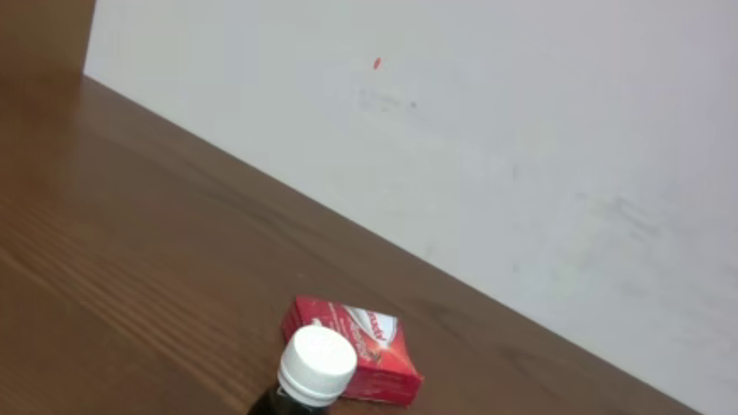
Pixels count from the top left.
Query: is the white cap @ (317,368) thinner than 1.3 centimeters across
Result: No
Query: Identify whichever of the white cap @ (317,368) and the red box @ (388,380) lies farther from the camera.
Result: The red box
